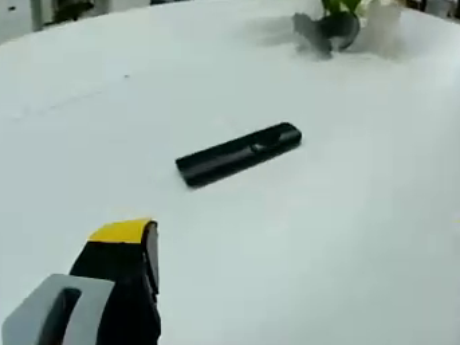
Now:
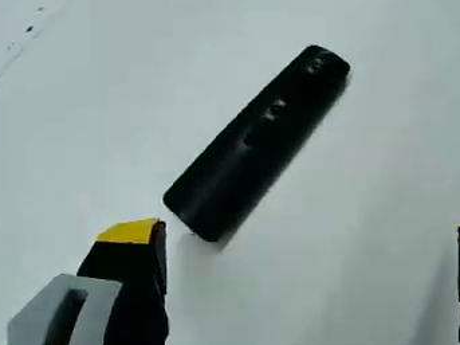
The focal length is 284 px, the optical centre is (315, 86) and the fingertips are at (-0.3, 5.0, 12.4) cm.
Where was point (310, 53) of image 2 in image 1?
[284, 125]
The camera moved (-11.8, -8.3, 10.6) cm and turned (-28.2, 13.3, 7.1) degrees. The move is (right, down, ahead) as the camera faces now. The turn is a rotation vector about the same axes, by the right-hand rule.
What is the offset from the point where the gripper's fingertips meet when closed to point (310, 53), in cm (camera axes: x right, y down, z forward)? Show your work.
Match in image 1: (284, 125)
Lens distortion: small
With the camera's turn undone = (284, 125) rotated by (28.2, -13.3, -7.1) degrees = (206, -13)
Parallax in x = 206 − 310 = -104 px
Pixels from centre = 206 − 315 = -109 px
Depth = (focal length × move right − pixels from centre × move ahead) ÷ parallax = (284 × (-11.8) − (-109) × 10.6) ÷ (-104) = (-3351.2 − (-1155.4)) ÷ (-104) = -2195.8 ÷ (-104) = 21.1 cm
Right of the camera = (x − centre x) × depth ÷ focal length = (310 − 315) × 21.1 ÷ 284 = -0.4 cm
Down from the camera = (y − centre y) × depth ÷ focal length = (53 − 86) × 21.1 ÷ 284 = -2.5 cm
Offset = (right, down, depth) − fingertips = (-0.4, -2.5, 21.1) − (-0.3, 5.0, 12.4) = (-0.1, -7.5, 8.7) cm
Is that point where the fingertips would close? no
